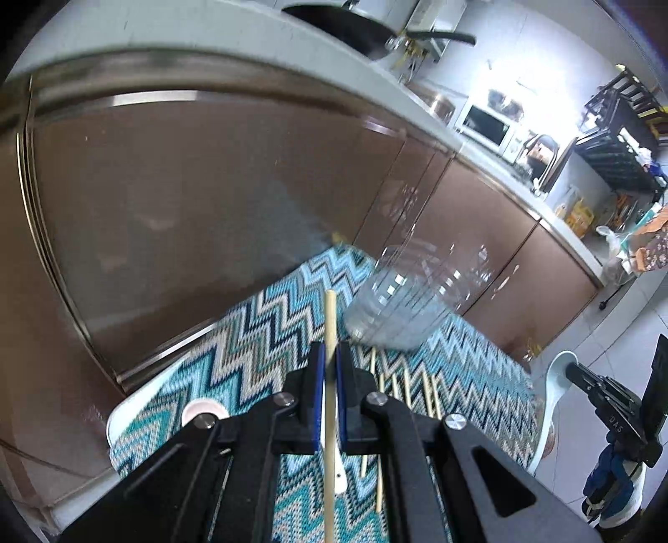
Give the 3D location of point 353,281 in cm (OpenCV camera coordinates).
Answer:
(4.4, 0.0, 47.9)

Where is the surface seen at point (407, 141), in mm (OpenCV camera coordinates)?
(160, -292, 460)

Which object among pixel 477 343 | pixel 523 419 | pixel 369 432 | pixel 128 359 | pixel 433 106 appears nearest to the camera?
pixel 369 432

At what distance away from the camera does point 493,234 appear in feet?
2.986

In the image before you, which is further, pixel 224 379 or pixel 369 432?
pixel 224 379

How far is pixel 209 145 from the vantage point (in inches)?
6.75

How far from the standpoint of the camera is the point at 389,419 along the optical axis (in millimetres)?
66

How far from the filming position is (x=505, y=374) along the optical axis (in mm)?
442

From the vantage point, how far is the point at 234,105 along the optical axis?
0.161 m

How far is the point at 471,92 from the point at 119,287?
180.8 cm

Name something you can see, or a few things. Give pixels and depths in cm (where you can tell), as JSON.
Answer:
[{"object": "clear plastic utensil holder", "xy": [413, 301]}, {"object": "single pale chopstick", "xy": [330, 330], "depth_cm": 12.7}]

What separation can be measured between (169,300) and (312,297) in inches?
8.68

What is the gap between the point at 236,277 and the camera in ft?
1.094

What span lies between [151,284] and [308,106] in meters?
0.243

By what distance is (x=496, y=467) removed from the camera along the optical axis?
43 millimetres

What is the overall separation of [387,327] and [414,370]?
10.0 centimetres

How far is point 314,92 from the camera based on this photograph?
0.684 ft

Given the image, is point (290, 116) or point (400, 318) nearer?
point (290, 116)
